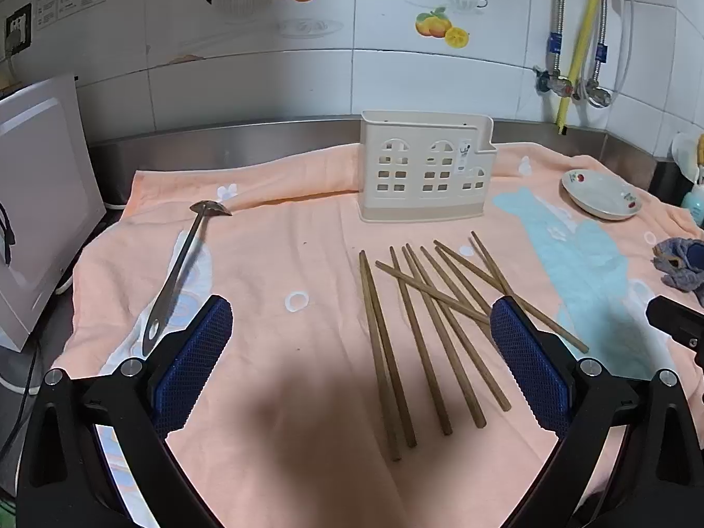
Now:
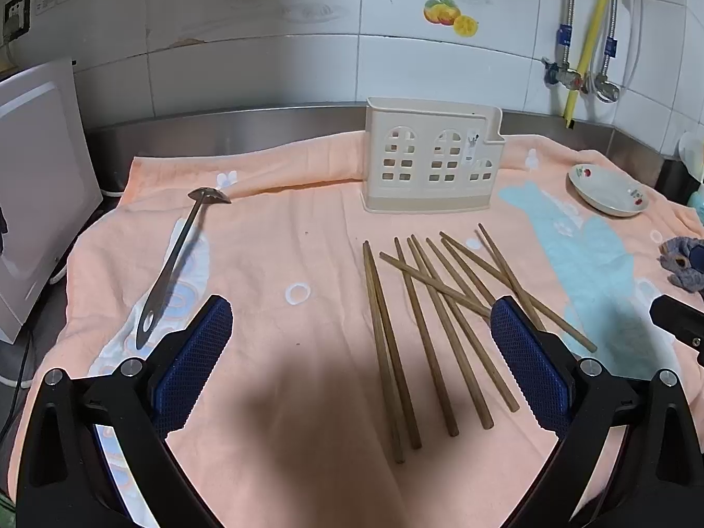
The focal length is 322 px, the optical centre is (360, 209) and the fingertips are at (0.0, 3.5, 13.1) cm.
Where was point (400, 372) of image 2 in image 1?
[396, 376]
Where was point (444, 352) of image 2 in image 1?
[438, 356]
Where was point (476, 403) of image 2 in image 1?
[469, 403]
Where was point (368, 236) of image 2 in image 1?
[364, 245]
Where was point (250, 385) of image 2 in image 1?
[253, 389]
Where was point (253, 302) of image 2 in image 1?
[254, 310]
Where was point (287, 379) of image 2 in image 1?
[288, 383]
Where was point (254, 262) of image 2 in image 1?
[255, 271]
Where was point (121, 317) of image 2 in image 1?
[127, 326]
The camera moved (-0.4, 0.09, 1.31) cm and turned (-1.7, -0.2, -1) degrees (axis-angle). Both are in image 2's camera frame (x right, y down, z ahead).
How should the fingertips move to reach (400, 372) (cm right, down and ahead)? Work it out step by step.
In image 1: (396, 376)
Lens distortion: too large to triangulate
Depth ≈ 23.2 cm
Right of the camera ≈ 3.2 cm
Down from the camera ≈ 13.1 cm
From the fingertips = (right, down, depth) - fingertips = (3.2, 13.1, 23.2) - (0.0, 3.5, 13.1) = (3.2, 9.6, 10.1) cm
Would closing now pinch that exact spot? no
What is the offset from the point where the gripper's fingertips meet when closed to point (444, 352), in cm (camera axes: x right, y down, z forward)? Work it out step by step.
In image 1: (438, 356)
Lens distortion: too large to triangulate
Depth ≈ 24.9 cm
Right of the camera ≈ 7.2 cm
Down from the camera ≈ 12.3 cm
From the fingertips = (right, down, depth) - fingertips = (7.2, 12.3, 24.9) - (0.0, 3.5, 13.1) = (7.2, 8.8, 11.8) cm
Would closing now pinch that exact spot? no
